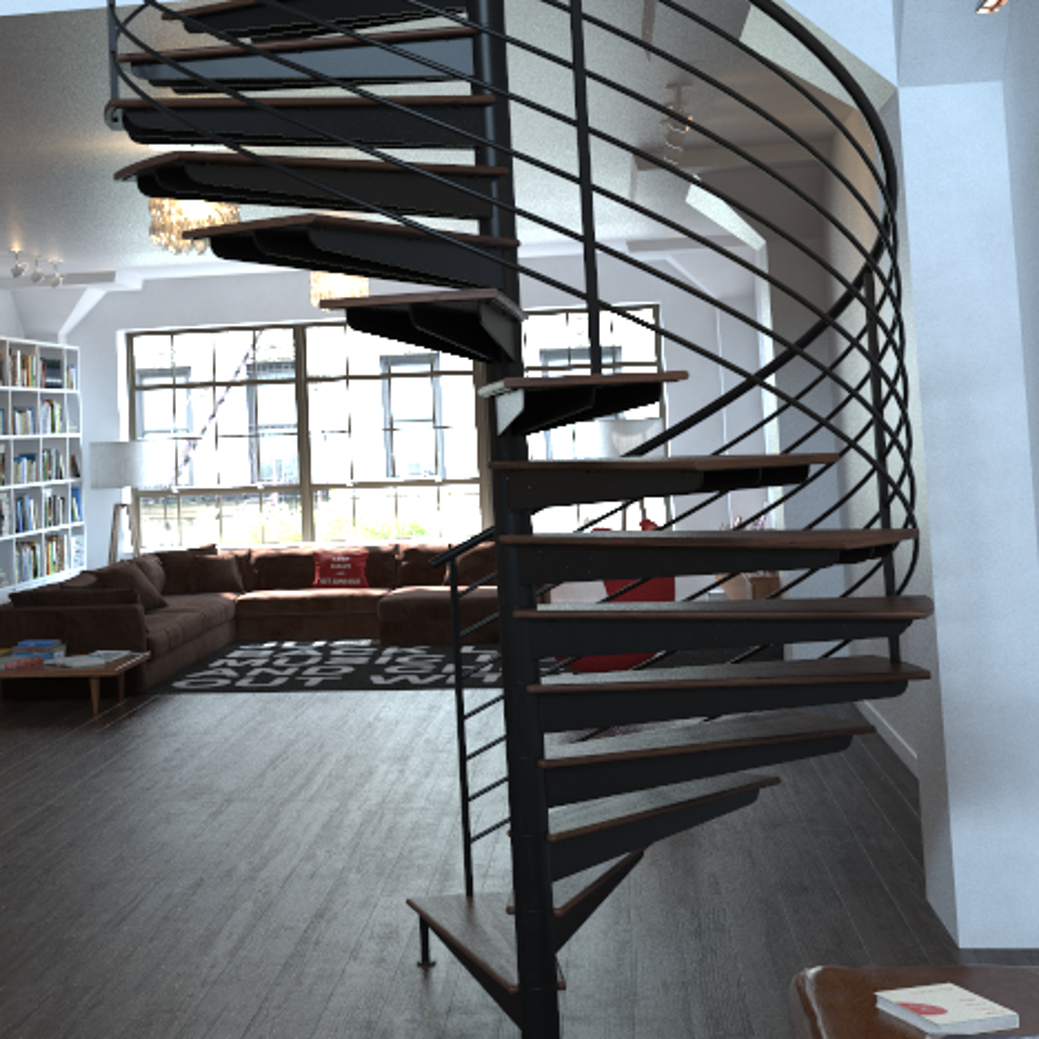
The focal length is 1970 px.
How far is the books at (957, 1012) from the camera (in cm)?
364.5
